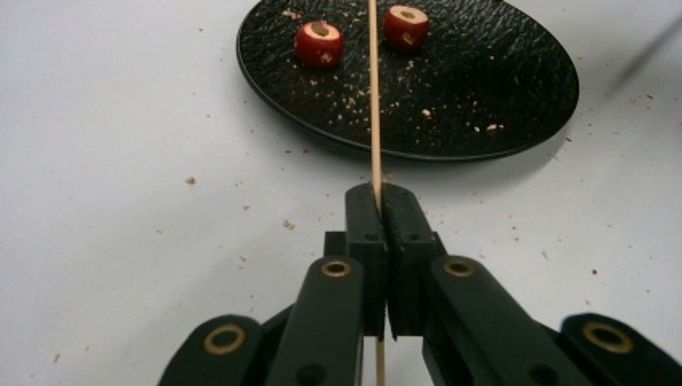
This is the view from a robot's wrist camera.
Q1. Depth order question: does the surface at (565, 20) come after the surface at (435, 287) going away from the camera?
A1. yes

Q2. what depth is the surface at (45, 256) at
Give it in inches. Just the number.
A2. 5.6

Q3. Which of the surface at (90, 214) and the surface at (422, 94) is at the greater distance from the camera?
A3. surface at (422, 94)

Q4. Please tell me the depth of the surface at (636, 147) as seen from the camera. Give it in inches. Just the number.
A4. 8.1

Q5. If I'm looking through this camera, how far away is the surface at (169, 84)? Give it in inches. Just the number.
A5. 8.4

